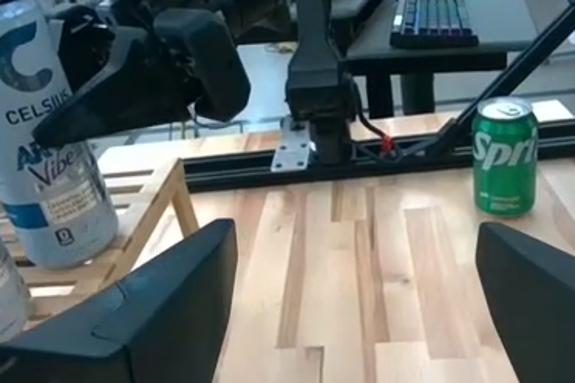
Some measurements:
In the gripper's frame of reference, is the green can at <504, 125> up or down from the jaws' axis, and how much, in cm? down by 9.0 centimetres
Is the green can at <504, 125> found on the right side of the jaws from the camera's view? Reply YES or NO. YES
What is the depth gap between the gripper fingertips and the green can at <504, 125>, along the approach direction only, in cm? 39.0 centimetres
